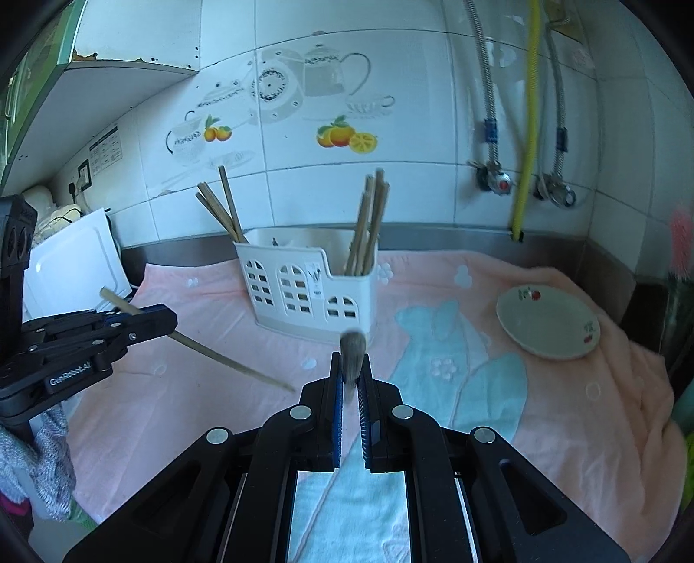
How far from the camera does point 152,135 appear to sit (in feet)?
1.285

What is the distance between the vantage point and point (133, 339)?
0.122 metres

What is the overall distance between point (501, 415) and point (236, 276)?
486 mm

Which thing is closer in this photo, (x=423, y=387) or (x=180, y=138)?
(x=423, y=387)

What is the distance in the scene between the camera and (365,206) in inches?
8.54

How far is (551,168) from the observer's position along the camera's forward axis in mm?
326

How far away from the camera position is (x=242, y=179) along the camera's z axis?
1.447 feet

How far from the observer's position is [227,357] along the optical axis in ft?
1.152

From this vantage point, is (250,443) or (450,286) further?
(450,286)

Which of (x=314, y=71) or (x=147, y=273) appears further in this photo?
(x=147, y=273)

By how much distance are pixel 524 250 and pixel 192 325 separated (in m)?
0.614

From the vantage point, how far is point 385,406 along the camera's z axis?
83 mm

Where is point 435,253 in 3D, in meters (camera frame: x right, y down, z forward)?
(0.154, -0.070, 0.438)

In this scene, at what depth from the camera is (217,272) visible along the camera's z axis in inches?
19.87

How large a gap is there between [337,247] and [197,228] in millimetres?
361

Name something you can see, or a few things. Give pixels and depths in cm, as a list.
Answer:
- holder (312, 294): 33.6 cm
- dish (547, 329): 32.9 cm
- towel (499, 389): 26.9 cm

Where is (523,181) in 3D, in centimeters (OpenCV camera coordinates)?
(30.5, -19.5, 35.6)

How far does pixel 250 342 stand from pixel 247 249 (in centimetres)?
13.9
